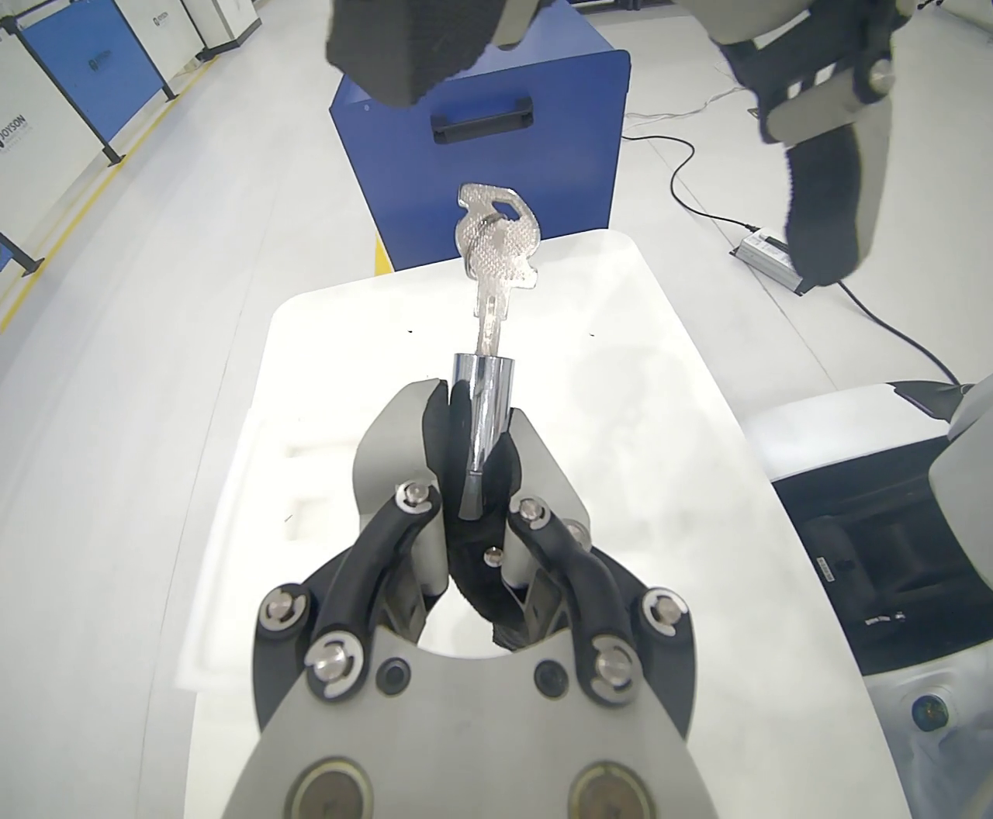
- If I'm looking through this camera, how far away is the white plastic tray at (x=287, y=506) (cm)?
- 40.3 centimeters
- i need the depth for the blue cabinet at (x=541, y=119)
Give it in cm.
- 50.9 centimeters
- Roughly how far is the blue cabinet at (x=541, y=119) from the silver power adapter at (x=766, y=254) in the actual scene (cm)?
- 118.8 centimeters
